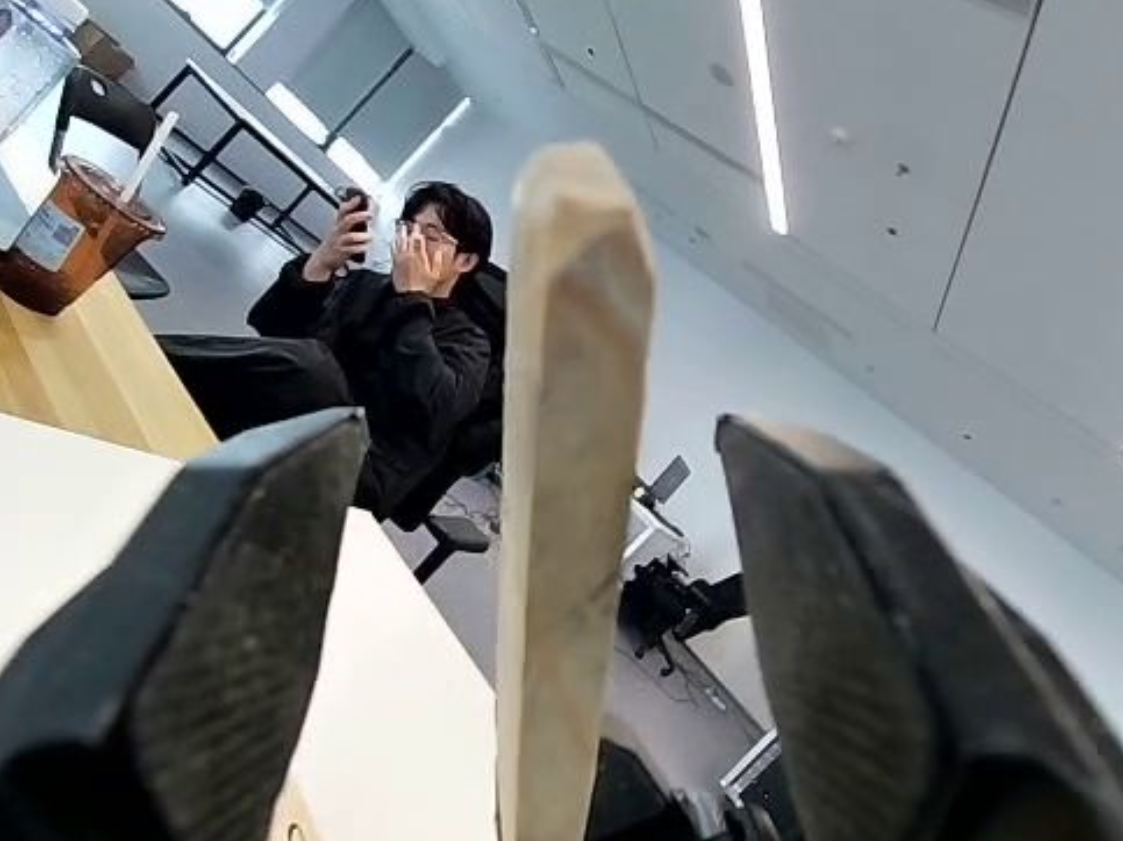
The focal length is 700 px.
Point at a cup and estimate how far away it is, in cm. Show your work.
Pixel: (87, 228)
Endpoints: (41, 312), (120, 185)
Span in pixels = √((120 − 41)² + (312 − 185)²) = 150 px
Physical span ≈ 12.9 cm
Distance from the camera = focal length × physical span / span in pixels = 700 × 12.9 / 150 = 60.2 cm
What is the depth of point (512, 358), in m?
0.086
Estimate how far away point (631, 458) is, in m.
0.088
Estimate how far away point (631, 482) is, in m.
0.090
